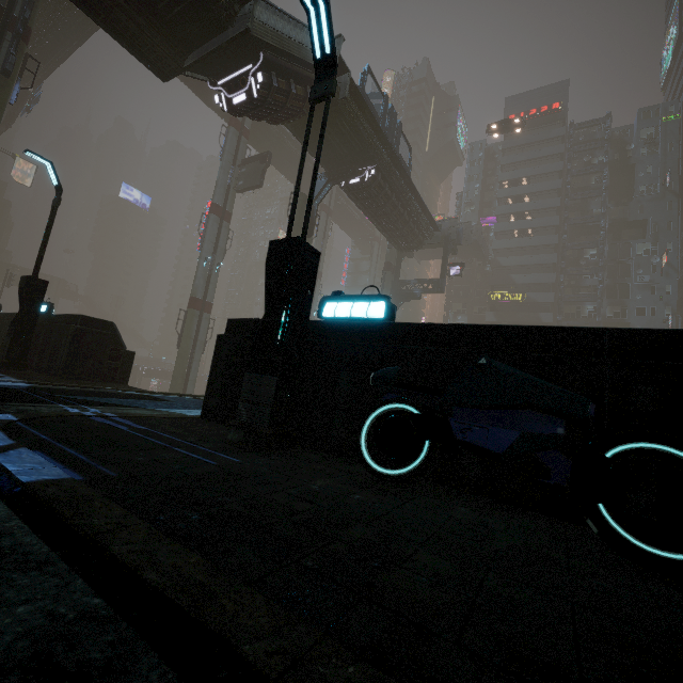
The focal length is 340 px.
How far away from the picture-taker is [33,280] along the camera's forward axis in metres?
10.9

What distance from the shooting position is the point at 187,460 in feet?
11.3

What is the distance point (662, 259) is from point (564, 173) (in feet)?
63.9

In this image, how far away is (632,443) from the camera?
2797 millimetres

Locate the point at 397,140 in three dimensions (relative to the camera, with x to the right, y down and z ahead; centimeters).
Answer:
(411, -1477, 2508)

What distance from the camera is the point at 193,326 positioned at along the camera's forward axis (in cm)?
3023

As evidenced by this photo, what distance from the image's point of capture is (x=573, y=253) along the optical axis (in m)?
51.8

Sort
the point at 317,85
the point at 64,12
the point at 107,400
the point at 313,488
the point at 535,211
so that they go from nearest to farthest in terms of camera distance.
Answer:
1. the point at 313,488
2. the point at 317,85
3. the point at 107,400
4. the point at 64,12
5. the point at 535,211

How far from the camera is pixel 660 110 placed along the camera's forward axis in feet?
163

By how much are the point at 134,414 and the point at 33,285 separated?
8834mm

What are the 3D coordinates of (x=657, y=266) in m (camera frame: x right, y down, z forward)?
(42.80, -10.18, 46.19)

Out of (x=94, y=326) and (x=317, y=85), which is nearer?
(x=317, y=85)

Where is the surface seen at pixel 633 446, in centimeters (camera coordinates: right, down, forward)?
(238, 86, 279)

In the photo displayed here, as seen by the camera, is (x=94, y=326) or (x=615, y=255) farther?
(x=615, y=255)

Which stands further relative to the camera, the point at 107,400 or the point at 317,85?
the point at 107,400

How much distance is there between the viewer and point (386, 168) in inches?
975

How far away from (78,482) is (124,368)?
1068 cm

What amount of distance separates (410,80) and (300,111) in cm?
7227

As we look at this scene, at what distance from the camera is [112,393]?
851 cm

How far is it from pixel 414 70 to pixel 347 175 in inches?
2713

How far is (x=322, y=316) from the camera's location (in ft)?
18.3

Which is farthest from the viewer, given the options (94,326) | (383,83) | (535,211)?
(383,83)

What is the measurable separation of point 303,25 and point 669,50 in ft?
255
